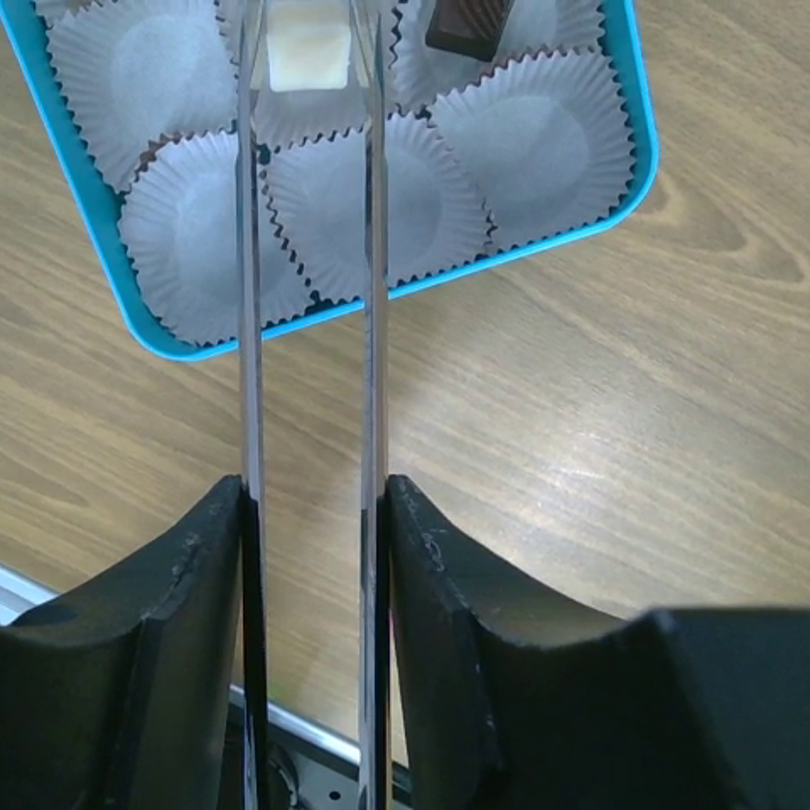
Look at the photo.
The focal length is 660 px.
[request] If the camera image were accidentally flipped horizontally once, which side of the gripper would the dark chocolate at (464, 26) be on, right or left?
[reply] left
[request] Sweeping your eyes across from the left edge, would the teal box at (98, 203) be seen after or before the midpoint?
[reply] before
